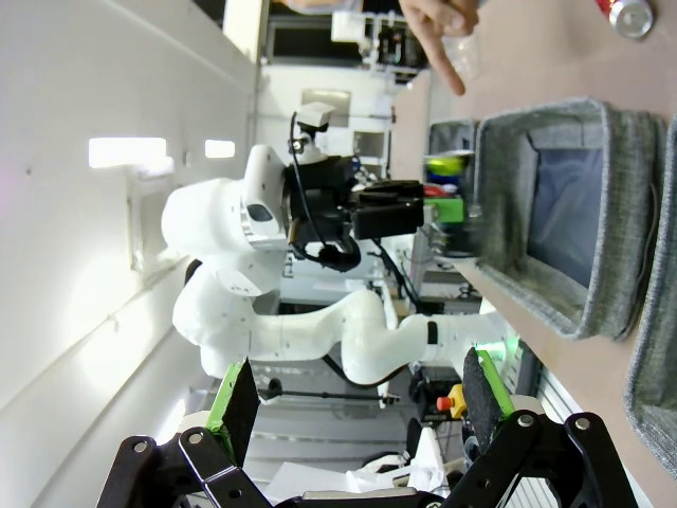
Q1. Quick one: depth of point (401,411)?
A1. 378.8cm.

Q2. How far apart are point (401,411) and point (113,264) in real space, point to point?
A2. Roughly 304.5cm in a straight line.

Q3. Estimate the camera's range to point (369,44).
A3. I'd estimate 435.6cm.

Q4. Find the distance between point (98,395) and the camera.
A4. Somewhere near 195.6cm.

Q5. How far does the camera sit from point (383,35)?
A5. 421.1cm or so.

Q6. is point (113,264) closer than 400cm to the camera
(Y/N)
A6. Y

